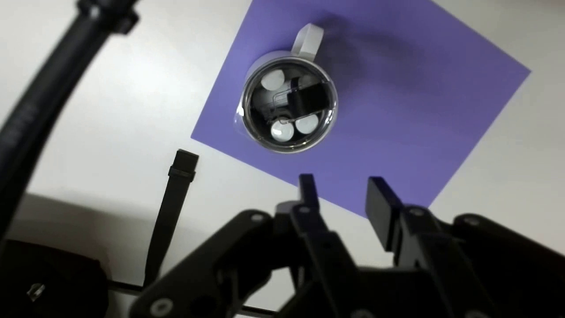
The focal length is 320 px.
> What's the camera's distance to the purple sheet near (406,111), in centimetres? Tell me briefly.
The depth of the purple sheet near (406,111) is 39.5 centimeters.
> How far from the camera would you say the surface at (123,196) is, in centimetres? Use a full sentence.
The distance between the lens and the surface at (123,196) is 40.8 centimeters.
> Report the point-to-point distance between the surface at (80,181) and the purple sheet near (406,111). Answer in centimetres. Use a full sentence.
distance from the surface at (80,181) to the purple sheet near (406,111) is roughly 40.6 centimeters
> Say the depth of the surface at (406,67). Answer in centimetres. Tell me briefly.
The surface at (406,67) sits 37.5 centimeters from the camera.
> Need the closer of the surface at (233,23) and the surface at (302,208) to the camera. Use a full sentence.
Of the surface at (233,23) and the surface at (302,208), the one in front from the camera's view is the surface at (302,208).
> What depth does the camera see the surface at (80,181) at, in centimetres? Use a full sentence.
The range from the camera to the surface at (80,181) is 39.6 centimeters.
